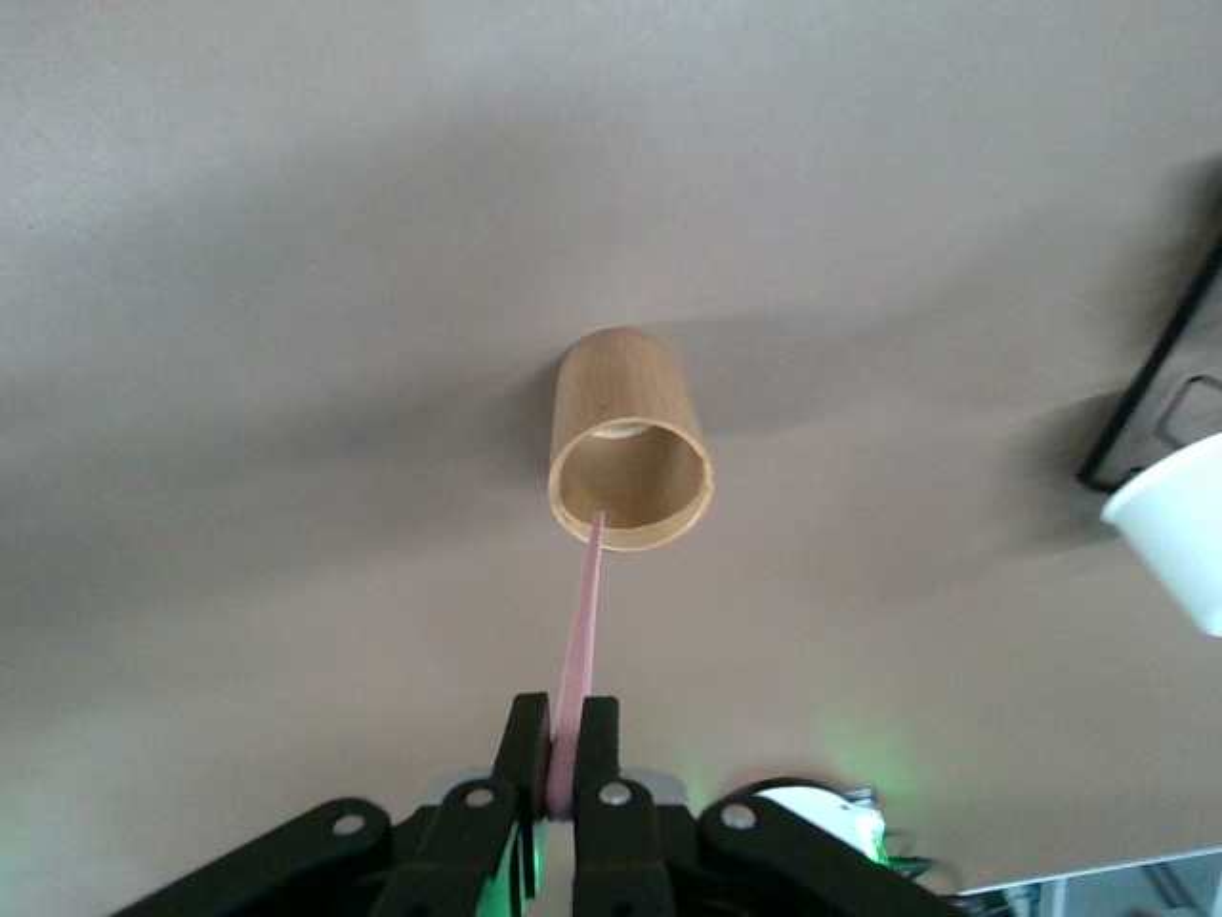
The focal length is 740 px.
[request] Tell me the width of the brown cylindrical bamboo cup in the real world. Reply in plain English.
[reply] My estimate is 0.076 metres.
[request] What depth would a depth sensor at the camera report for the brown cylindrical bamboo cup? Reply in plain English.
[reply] Depth: 0.460 metres.
